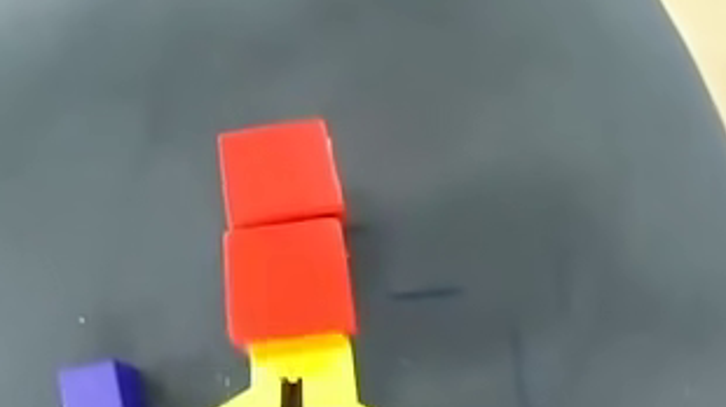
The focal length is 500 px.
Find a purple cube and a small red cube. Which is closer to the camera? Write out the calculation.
Purple cube: pixel (99, 394), depth ≈ 18.9 cm
Small red cube: pixel (286, 270), depth ≈ 12.0 cm
Compare the depths: 12.0 < 18.9
Closer: small red cube
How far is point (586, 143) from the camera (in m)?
0.268
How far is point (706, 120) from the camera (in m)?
0.273
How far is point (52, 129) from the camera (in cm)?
28.5
